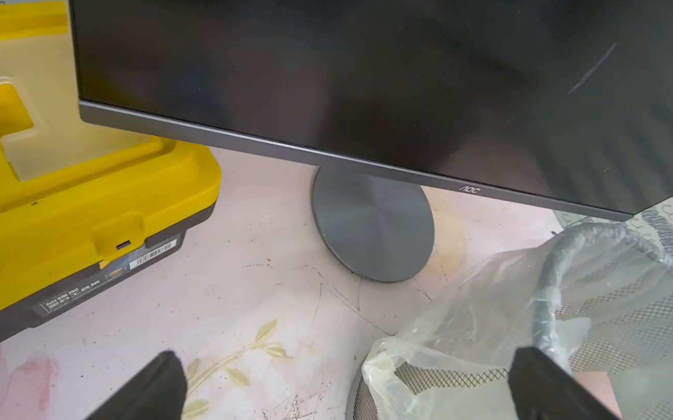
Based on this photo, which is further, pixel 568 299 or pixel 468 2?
pixel 568 299

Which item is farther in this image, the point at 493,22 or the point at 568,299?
the point at 568,299

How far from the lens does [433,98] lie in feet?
0.721

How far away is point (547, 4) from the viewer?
171mm

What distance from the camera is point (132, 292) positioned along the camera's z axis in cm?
34.6

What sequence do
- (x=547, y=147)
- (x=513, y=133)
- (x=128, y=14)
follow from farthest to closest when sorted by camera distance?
1. (x=547, y=147)
2. (x=513, y=133)
3. (x=128, y=14)

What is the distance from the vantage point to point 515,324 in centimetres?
18.7

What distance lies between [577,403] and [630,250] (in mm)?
238

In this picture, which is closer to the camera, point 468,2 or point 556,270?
point 468,2

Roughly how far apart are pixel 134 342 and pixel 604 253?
393 millimetres

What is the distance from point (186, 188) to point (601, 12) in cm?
27.4

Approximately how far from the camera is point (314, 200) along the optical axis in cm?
46.0

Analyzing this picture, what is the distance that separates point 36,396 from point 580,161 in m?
0.496

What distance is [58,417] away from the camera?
29.5 cm

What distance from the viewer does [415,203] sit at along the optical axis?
52.4 cm

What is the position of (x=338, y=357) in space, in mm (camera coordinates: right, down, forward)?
(3, 150, 399)

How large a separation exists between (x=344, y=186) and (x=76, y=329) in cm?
31.4

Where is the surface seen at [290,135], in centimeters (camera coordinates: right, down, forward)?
(-3.1, -4.9, 23.3)

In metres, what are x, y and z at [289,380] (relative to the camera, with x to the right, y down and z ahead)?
(-0.047, 0.160, 0.371)

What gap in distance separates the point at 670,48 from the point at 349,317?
0.365 metres

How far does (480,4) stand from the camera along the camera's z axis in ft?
0.546

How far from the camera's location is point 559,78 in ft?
0.714

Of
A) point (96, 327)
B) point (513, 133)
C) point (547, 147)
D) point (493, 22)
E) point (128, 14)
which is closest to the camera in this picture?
point (128, 14)
